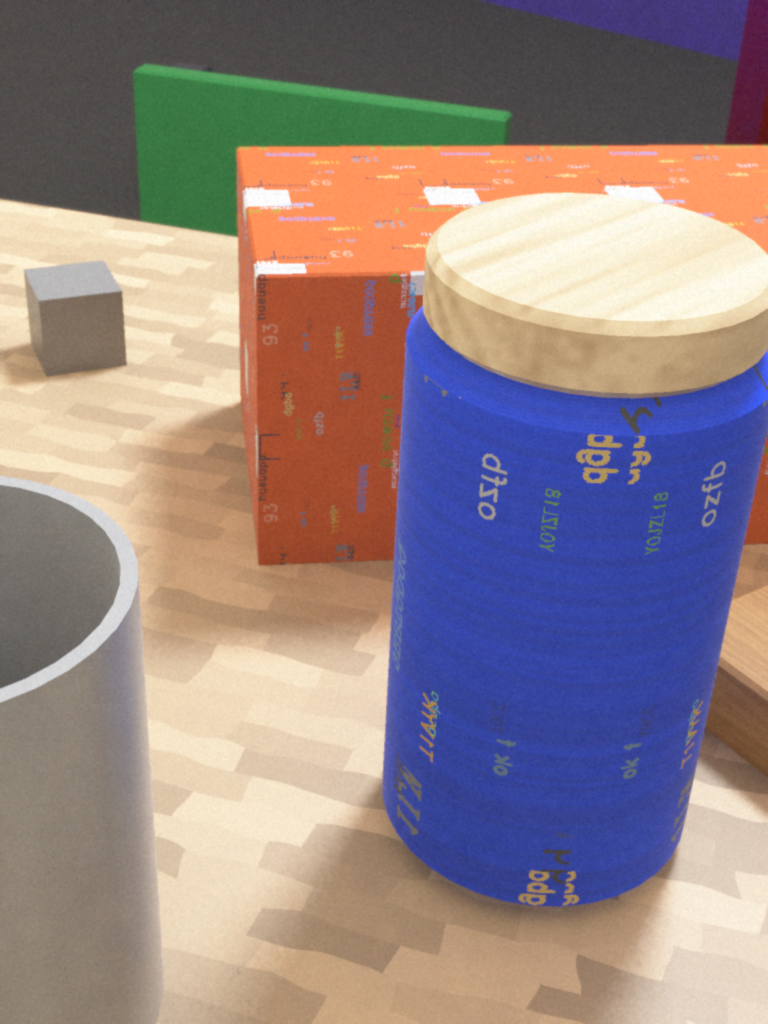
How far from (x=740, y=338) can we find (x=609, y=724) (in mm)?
84

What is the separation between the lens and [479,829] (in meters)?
0.31

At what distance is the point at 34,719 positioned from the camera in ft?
0.73

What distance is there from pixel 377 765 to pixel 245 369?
0.16 meters

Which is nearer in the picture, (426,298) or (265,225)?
(426,298)

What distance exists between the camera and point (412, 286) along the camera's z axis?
0.39m

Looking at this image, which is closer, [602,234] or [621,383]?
[621,383]

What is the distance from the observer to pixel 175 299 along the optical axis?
23.50 inches

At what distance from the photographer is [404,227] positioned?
0.42 metres

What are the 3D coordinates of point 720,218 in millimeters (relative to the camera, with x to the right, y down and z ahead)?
(103, -89, 433)

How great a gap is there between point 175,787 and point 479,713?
3.77 inches

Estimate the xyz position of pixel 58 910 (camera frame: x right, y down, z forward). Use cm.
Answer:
(-5.6, 6.9, 24.4)

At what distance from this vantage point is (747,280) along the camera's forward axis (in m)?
0.26

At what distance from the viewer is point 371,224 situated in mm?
417

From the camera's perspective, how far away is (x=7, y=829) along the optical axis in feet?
0.75

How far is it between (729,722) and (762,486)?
10.2 cm

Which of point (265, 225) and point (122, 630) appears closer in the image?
point (122, 630)
